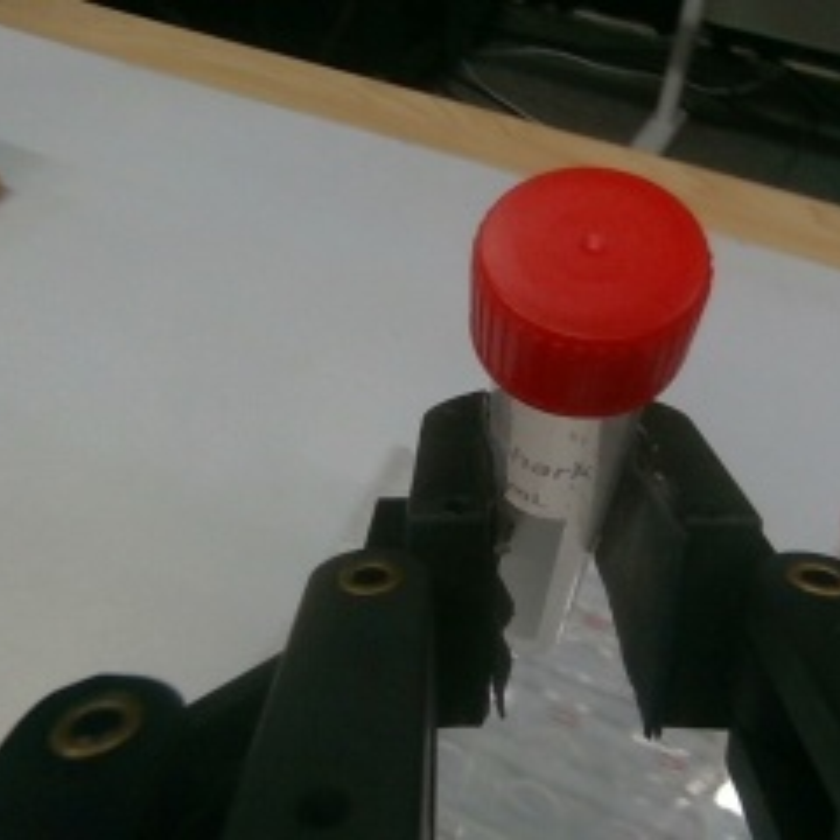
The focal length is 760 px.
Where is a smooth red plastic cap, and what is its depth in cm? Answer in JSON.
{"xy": [593, 264], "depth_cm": 5.7}
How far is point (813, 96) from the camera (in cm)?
187.4
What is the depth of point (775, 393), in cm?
32.9
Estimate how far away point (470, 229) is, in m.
0.395
